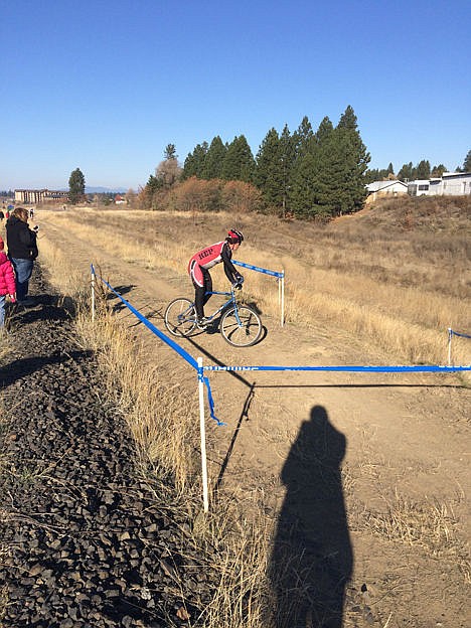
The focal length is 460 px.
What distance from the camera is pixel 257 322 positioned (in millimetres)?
8195

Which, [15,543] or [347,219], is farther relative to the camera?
[347,219]

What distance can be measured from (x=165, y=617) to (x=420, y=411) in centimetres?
440

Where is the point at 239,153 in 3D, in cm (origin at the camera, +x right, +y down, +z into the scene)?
(57, -2585, 7419)

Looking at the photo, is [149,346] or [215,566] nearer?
[215,566]

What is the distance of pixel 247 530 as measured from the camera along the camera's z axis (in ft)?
11.8

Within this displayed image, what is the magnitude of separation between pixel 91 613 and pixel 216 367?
1.95m

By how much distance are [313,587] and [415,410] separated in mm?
3461

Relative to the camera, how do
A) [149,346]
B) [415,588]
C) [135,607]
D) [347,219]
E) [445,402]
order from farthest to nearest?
[347,219]
[149,346]
[445,402]
[415,588]
[135,607]

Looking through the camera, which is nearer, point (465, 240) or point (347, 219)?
point (465, 240)

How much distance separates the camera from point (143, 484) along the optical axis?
3934mm

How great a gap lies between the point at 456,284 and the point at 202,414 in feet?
59.1

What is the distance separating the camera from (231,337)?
8250 millimetres

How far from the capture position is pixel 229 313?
26.6 feet

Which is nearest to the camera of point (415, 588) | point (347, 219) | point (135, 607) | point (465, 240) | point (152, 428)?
point (135, 607)

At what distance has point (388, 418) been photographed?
5793 mm

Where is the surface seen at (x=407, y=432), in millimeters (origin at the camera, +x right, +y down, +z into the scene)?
(2034, 1402, 5461)

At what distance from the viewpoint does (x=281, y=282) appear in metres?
9.79

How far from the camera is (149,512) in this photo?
3.59m

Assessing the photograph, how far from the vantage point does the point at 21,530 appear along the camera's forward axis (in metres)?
3.22

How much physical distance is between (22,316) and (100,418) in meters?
5.02

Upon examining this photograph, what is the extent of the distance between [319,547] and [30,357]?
505 centimetres

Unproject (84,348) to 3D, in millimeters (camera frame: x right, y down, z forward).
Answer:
(-2522, 578, 7672)
